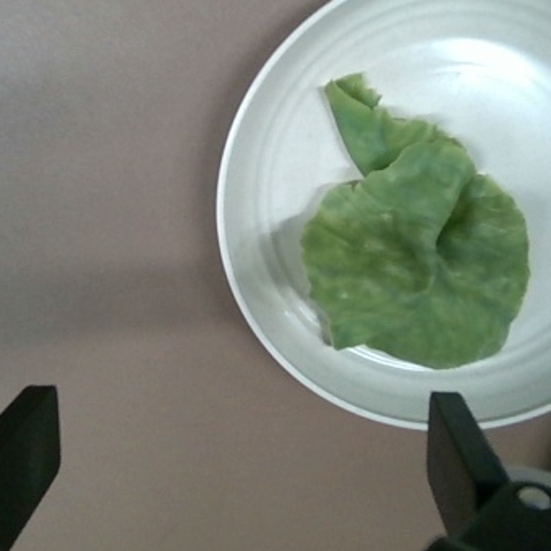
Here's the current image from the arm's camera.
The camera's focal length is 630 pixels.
In the left-right direction, the green lettuce is displaced from the claw by 2.5 inches to the right.
Ignoring sideways offset, the green lettuce is ahead of the fingertips along the approach axis by 3.7 inches.
In tool coordinates, the vertical delta from the gripper's pointing axis to the green lettuce is 1.1 inches up.
